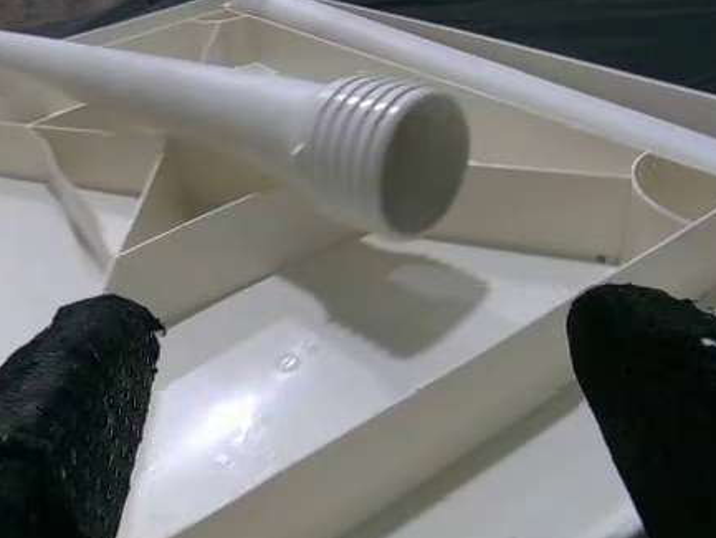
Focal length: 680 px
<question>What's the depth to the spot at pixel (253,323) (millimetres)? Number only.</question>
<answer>212</answer>
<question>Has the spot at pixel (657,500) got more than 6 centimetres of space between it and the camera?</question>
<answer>Yes.</answer>
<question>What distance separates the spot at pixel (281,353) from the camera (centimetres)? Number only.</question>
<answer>20</answer>
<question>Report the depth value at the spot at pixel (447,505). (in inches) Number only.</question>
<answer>6</answer>
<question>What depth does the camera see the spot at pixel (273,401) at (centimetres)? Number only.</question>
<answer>18</answer>
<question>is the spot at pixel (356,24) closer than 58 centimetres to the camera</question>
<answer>Yes.</answer>
